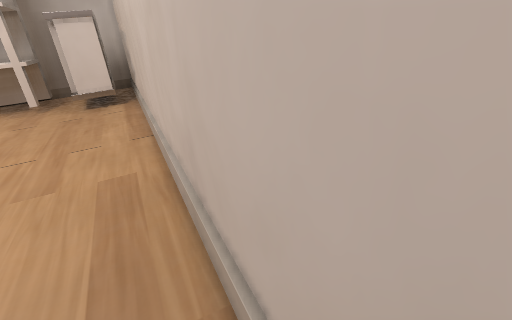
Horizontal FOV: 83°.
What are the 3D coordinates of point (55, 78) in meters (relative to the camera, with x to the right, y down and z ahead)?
(-1.813, -0.737, 2.603)

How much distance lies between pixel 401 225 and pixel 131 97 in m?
2.587

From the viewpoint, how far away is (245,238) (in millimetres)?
382

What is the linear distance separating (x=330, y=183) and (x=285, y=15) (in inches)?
4.02

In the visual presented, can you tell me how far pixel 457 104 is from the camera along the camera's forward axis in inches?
3.66

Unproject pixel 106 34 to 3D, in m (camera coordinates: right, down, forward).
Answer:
(-1.377, -1.156, 2.650)

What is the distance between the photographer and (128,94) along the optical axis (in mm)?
2544

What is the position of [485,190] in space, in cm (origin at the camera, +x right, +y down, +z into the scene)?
(7.3, 1.0, 9.2)

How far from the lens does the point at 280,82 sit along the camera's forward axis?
19.3 centimetres

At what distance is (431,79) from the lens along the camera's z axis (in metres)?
0.099

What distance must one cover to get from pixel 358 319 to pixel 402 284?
5.9cm

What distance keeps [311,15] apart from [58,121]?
2163 millimetres

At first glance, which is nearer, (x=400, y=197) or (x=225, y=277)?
(x=400, y=197)

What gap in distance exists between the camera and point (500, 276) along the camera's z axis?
94 millimetres

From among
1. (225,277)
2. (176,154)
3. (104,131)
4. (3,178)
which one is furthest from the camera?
(104,131)

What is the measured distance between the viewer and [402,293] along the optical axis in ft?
0.452

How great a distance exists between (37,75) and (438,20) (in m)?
2.945

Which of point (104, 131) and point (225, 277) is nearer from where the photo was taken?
point (225, 277)

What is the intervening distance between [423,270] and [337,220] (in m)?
0.056

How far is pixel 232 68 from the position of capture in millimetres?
268

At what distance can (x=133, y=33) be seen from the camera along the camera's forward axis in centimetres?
124.2

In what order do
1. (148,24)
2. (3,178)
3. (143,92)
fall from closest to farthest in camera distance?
(148,24)
(3,178)
(143,92)

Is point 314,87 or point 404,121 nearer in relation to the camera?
point 404,121
